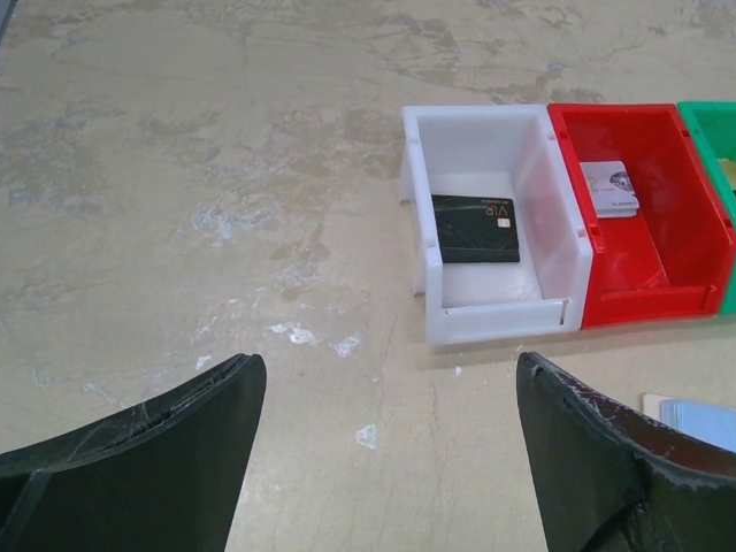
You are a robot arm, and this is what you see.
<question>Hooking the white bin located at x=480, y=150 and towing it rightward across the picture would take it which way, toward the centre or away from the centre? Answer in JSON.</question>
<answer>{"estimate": "away from the centre"}</answer>
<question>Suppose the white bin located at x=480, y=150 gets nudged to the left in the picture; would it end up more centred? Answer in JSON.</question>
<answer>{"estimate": "yes"}</answer>
